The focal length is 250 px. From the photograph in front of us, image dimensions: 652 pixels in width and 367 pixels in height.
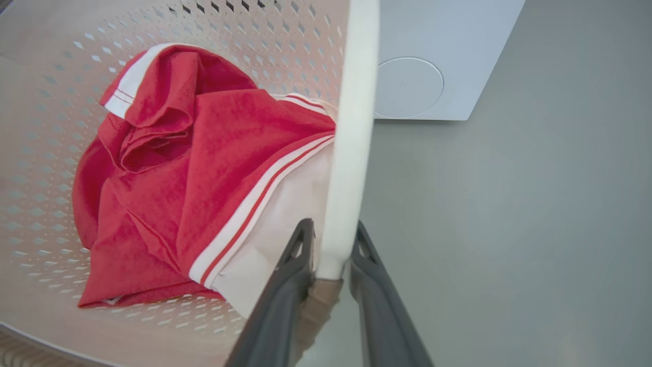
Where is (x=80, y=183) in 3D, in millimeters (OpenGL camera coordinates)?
(-185, 14, -183)

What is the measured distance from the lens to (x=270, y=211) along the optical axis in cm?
13.7

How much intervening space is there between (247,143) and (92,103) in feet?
0.533

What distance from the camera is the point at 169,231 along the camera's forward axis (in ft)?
0.520

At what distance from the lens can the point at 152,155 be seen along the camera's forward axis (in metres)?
0.174

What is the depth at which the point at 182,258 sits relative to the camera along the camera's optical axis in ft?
0.461

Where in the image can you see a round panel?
(407,86)

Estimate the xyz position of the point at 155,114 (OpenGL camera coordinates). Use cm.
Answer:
(-11.3, 5.8, -16.4)

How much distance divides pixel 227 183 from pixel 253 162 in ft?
0.066

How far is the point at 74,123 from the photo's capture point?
0.202 m

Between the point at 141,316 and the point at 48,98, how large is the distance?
0.192 m

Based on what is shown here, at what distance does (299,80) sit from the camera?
0.199m

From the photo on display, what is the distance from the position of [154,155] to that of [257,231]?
0.104 m

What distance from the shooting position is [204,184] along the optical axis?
0.148m

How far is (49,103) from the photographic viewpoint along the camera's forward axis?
191mm
